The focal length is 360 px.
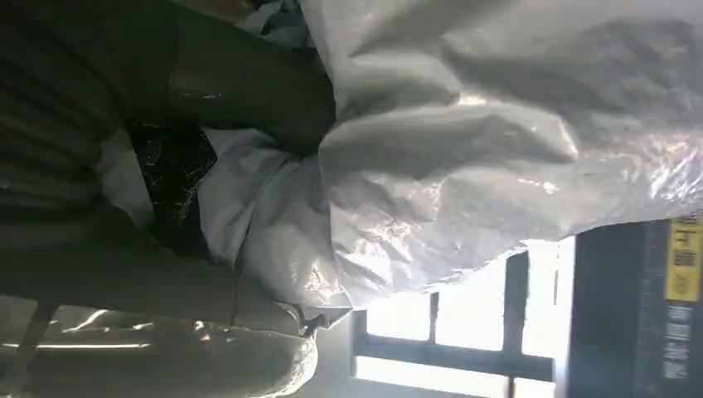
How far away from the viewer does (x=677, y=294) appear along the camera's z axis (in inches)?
10.42

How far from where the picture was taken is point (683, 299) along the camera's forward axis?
264 mm

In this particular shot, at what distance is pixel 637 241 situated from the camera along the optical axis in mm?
271

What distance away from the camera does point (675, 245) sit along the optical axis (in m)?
0.265

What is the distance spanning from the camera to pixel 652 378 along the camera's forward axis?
27.0 cm

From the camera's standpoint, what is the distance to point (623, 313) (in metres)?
0.275

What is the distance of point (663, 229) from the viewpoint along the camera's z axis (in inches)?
10.49

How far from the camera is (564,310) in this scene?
0.944ft

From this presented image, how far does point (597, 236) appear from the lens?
0.919ft
